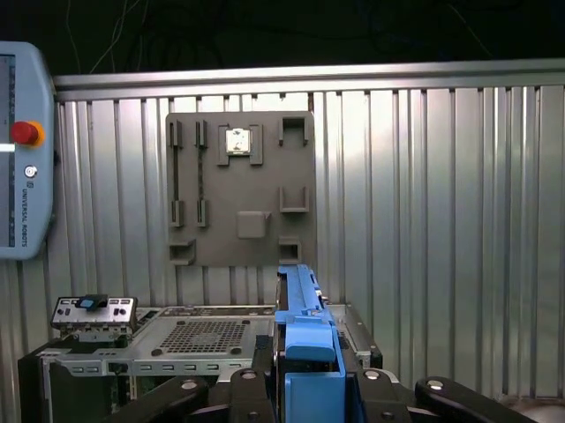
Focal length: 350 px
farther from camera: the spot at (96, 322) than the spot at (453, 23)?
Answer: No
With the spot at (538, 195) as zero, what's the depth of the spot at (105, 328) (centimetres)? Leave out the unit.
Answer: -11
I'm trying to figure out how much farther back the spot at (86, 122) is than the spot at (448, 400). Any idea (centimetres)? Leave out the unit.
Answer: 40
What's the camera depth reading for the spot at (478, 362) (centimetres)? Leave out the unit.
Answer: 51
